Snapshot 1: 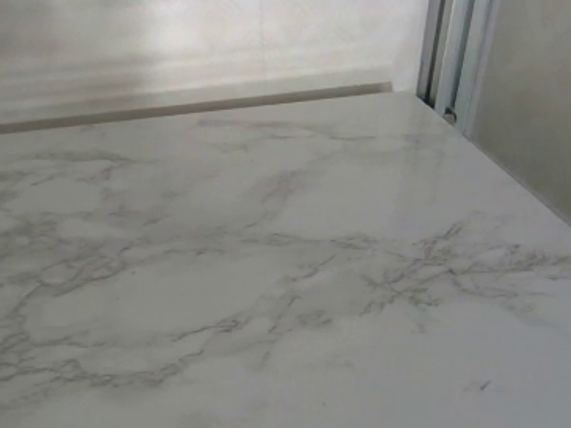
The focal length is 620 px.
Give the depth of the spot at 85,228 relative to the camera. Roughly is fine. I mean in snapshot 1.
roughly 13 in
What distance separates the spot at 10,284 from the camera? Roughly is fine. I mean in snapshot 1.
roughly 11 in
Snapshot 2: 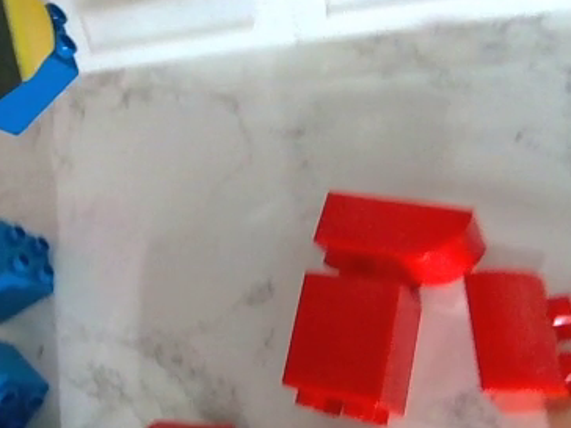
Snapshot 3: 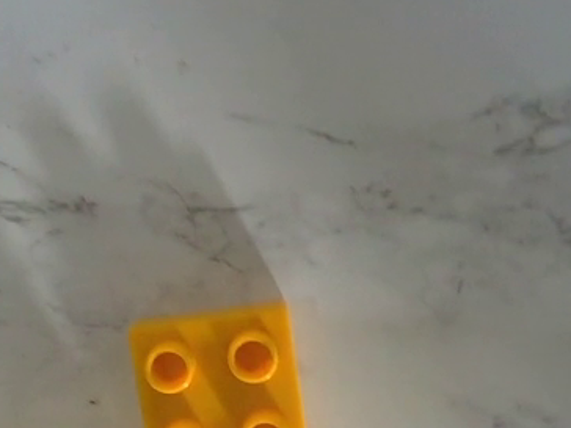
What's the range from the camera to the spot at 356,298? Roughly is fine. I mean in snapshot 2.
roughly 8 in
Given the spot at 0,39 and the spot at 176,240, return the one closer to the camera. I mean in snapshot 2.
the spot at 0,39
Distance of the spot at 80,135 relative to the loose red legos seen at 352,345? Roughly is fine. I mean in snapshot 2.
roughly 8 in
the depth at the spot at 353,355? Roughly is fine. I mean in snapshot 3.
roughly 5 in
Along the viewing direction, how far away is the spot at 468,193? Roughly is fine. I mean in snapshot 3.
roughly 5 in
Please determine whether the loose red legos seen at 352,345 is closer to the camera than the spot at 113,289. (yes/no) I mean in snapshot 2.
yes
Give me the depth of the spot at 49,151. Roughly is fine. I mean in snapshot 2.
roughly 13 in
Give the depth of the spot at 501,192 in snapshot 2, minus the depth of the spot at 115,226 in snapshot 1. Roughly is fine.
-4 in
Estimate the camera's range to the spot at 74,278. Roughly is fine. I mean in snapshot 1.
roughly 12 in
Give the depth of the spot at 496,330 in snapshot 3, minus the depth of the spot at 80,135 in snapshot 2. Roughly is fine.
-8 in
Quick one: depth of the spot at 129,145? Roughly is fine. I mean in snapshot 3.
roughly 5 in
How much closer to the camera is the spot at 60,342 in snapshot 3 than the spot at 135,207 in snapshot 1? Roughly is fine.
9 in
